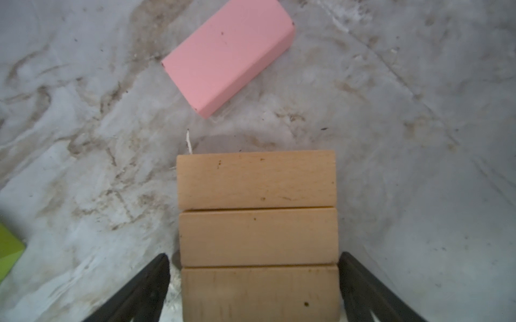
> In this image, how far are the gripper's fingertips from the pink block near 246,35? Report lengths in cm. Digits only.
11
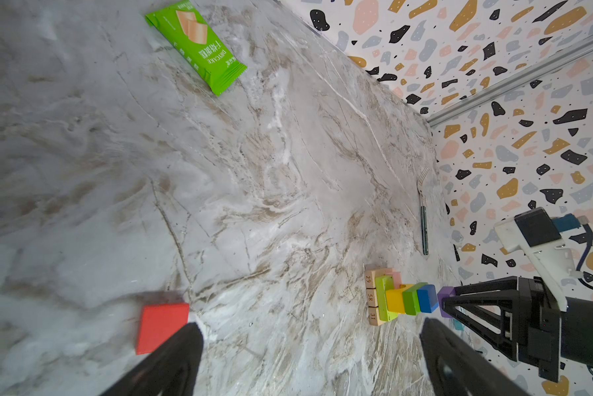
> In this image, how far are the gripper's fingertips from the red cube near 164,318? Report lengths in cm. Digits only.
14
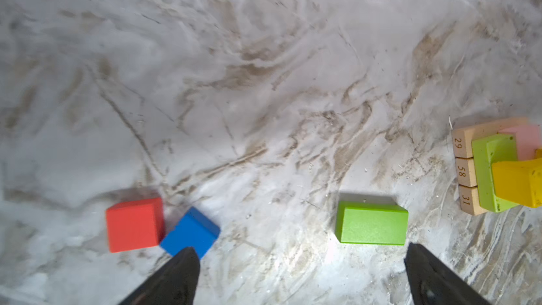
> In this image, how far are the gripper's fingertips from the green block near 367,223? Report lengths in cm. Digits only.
11
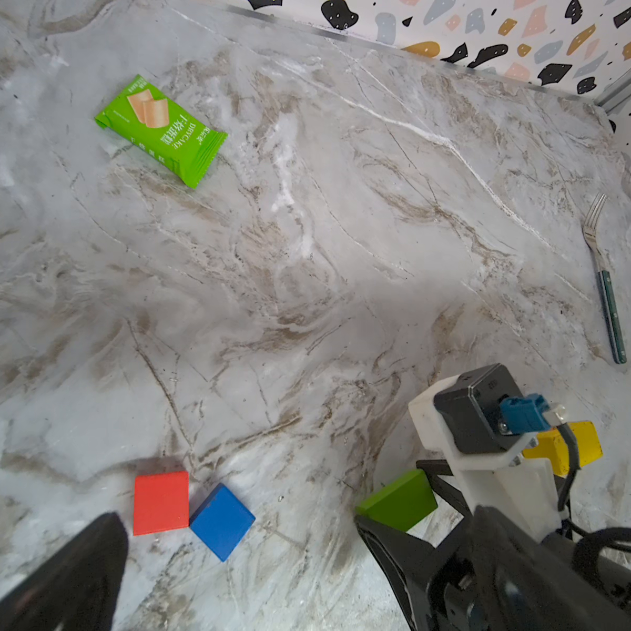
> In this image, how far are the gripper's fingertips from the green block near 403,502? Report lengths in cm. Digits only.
20
